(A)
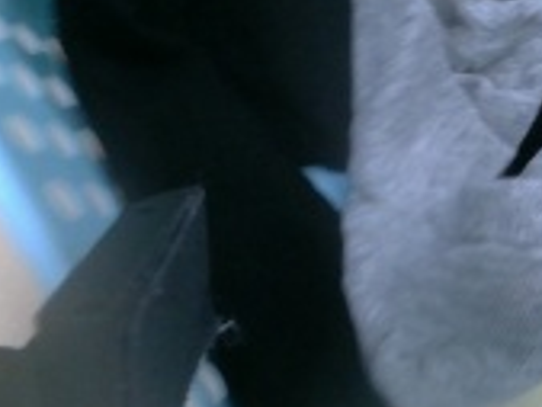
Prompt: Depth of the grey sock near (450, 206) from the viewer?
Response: I'd estimate 16.1 cm.

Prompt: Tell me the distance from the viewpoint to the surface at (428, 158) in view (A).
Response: Roughly 17.1 cm from the viewpoint.

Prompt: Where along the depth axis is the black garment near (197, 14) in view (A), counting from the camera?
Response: About 19.3 cm from the camera.

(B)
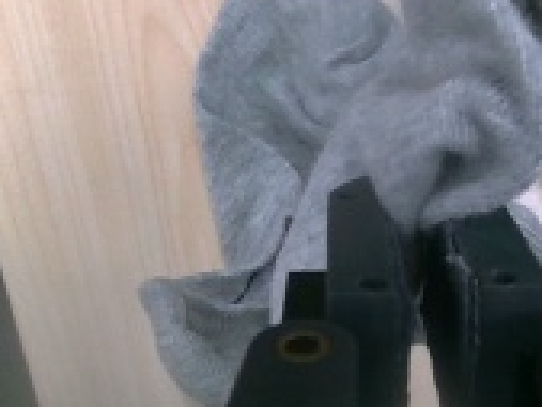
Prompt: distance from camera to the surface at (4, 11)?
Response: It's roughly 23.8 cm from the lens.

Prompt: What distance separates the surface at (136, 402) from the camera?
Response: About 22.6 cm from the camera.

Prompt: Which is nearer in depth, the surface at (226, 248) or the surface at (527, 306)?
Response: The surface at (527, 306), by the look of it.

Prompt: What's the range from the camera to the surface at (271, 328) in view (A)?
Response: Its depth is about 17.0 cm.

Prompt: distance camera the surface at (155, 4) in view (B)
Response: It's roughly 23.0 cm from the lens.

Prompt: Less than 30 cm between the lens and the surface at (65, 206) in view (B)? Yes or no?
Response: yes

